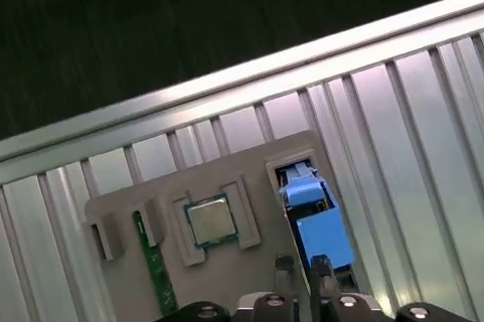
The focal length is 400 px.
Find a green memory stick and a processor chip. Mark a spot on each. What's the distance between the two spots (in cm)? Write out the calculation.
Green memory stick: pixel (158, 285), depth ≈ 30.7 cm
Processor chip: pixel (207, 221), depth ≈ 31.7 cm
Difference across the image ≈ 5.9 cm
Depth difference = 31.7 − 30.7 = 1.0 cm
Straight-line distance = √(difference across the image² + depth difference²) = √(5.9² + 1.0²) = 6.0 cm
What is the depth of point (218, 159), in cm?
33.4
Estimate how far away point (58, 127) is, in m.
0.34
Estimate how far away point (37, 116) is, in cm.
115.9
